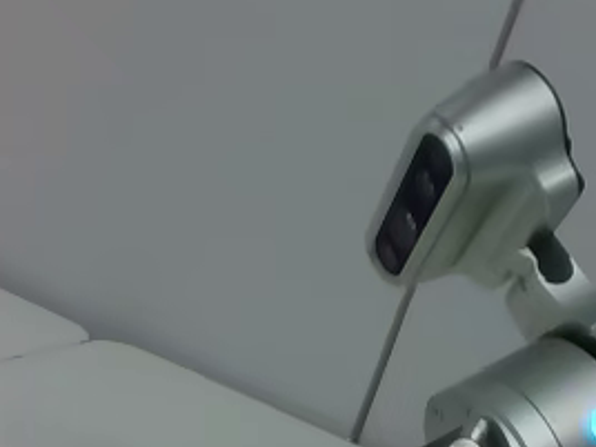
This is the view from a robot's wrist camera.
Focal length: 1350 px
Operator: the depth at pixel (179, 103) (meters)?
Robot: 0.888
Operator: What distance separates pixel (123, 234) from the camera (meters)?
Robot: 0.905
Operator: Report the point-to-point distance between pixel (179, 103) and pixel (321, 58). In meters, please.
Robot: 0.100
